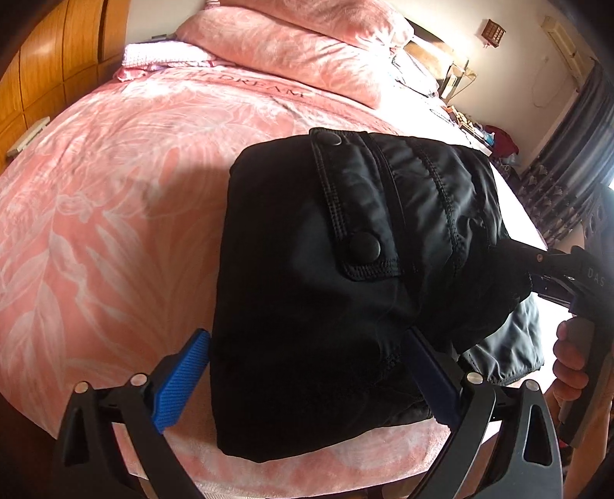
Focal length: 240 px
<question>What's the z-distance of the point at (337, 423) from the camera?
[A] 8.7 centimetres
[B] 17.7 centimetres</question>
<answer>[A]</answer>
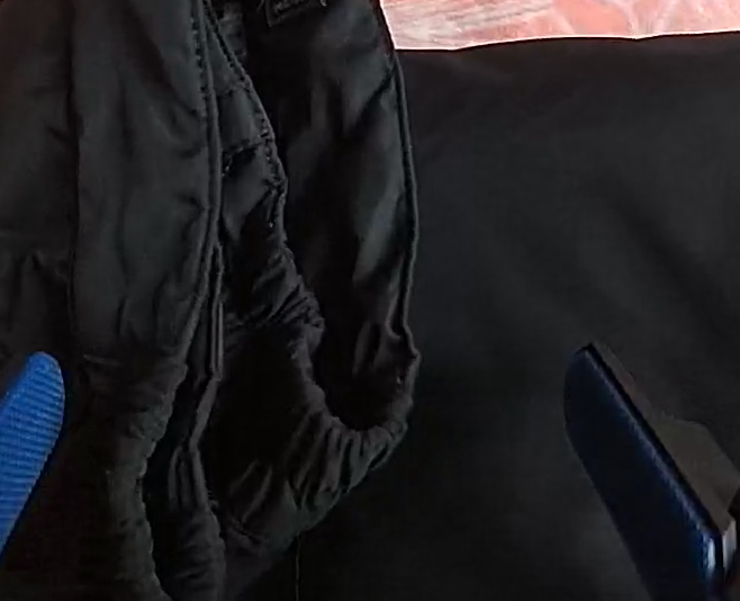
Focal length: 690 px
<question>What's the z-distance of the point at (592, 0) from the camera?
[A] 21.8 centimetres
[B] 37.2 centimetres</question>
<answer>[A]</answer>
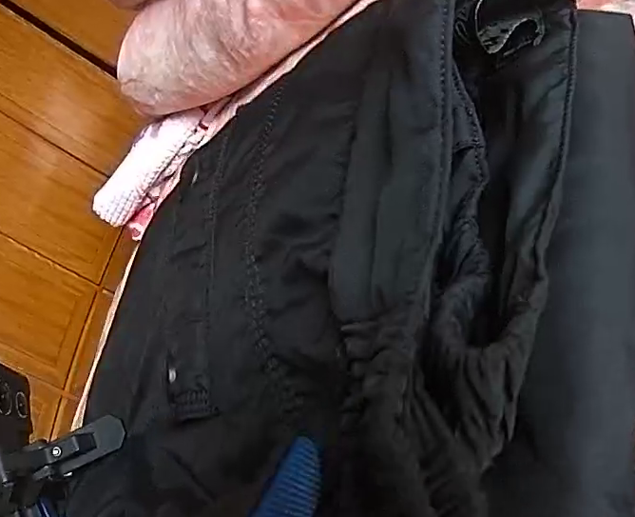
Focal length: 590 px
<question>What's the z-distance of the point at (289, 290) from the camera?
[A] 21.5 centimetres
[B] 10.1 centimetres
[C] 6.9 centimetres
[D] 14.7 centimetres</question>
<answer>[D]</answer>
